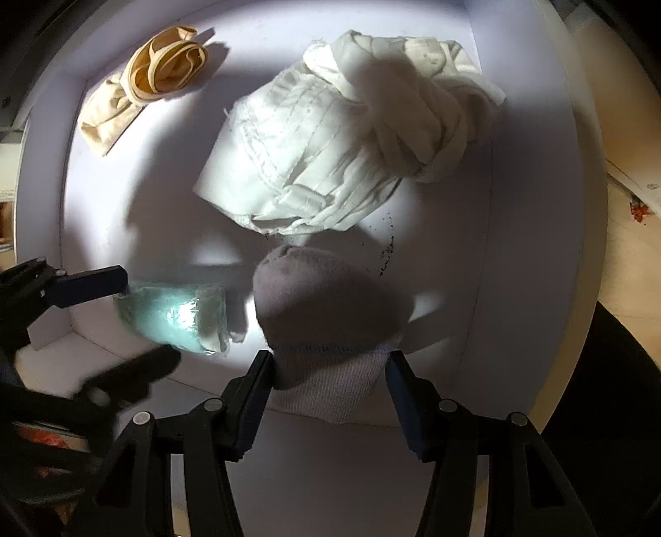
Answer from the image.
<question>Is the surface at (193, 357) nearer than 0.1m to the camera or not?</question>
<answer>No</answer>
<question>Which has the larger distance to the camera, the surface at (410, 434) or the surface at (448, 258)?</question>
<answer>surface at (448, 258)</answer>
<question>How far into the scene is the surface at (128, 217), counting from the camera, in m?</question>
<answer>0.177</answer>
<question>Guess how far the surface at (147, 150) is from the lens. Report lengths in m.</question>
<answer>0.158</answer>
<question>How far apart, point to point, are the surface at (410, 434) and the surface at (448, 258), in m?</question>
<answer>0.118</answer>
